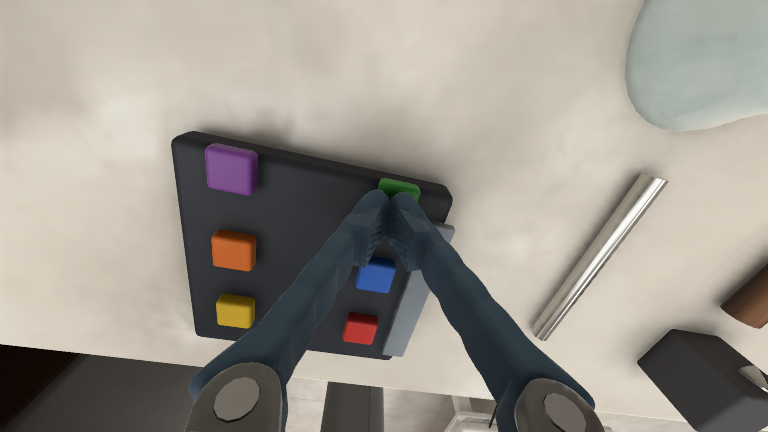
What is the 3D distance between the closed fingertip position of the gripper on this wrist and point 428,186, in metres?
0.036

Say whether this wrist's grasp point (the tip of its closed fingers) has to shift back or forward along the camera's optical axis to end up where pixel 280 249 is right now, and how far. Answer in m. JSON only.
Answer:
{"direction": "forward", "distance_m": 0.023}

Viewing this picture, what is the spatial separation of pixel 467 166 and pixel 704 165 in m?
0.175

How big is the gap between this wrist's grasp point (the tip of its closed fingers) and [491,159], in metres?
0.086

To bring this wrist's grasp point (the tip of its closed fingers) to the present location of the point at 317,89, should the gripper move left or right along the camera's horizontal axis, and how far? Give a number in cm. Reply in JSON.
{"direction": "left", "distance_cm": 4.3}

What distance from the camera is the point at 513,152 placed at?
19.5 cm

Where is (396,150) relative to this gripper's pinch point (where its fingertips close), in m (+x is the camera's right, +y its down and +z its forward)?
(0.007, -0.044, 0.016)

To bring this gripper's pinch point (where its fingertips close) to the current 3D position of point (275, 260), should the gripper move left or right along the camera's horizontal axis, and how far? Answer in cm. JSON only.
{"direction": "left", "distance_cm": 8.2}

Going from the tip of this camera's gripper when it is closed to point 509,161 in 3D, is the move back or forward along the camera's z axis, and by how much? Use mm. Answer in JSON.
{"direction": "forward", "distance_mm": 21}

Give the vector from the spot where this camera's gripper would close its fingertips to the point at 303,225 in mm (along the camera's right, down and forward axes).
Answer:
(-57, 8, 14)

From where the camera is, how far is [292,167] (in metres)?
0.172

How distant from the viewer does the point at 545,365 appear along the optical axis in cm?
8.1

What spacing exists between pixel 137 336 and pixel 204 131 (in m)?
0.236

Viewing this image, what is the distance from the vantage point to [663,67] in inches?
6.18

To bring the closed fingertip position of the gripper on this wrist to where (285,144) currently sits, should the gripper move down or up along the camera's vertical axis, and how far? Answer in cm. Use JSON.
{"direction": "up", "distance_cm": 4.7}

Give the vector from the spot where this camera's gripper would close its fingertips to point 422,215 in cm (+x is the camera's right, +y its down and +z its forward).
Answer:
(2.0, 0.2, -2.1)

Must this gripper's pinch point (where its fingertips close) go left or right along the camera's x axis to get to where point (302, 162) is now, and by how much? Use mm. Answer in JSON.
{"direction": "left", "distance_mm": 53}

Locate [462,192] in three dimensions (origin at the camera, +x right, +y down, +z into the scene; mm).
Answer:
(59, -18, 209)

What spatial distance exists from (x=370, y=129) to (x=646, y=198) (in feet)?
0.662

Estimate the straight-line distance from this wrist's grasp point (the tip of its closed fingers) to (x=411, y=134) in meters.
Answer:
0.057
